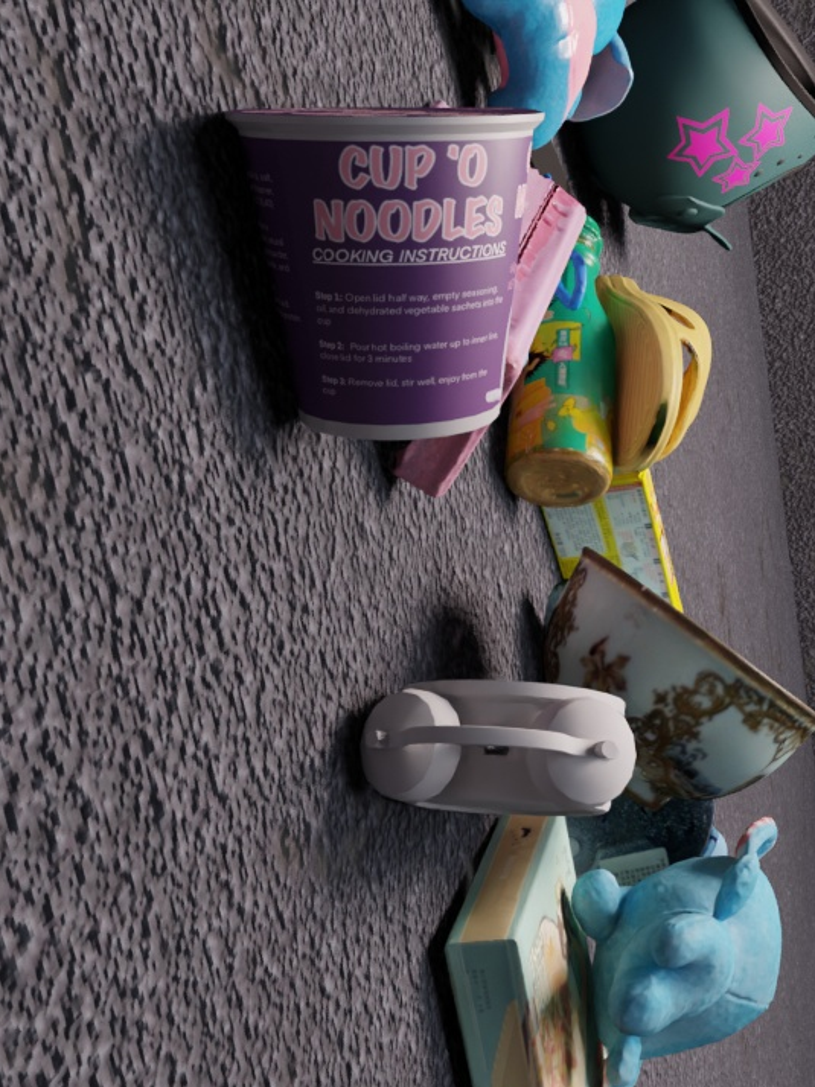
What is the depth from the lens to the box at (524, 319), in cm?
73.3
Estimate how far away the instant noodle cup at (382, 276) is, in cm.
56.9
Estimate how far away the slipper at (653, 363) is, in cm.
97.9
